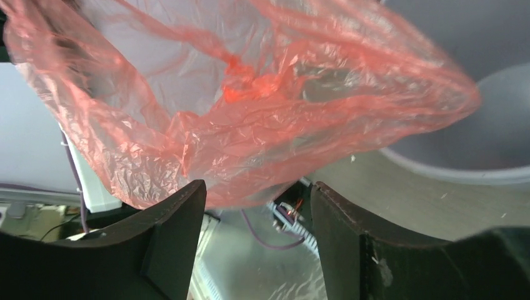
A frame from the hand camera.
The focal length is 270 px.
Prompt: In which lateral direction, left or right, does the bin located at (474, 143) sit relative to the gripper?
Response: Confirmed: right.

Prompt: Let me know the depth of the bin located at (474, 143). In cm, please.
Response: It's roughly 43.3 centimeters from the lens.

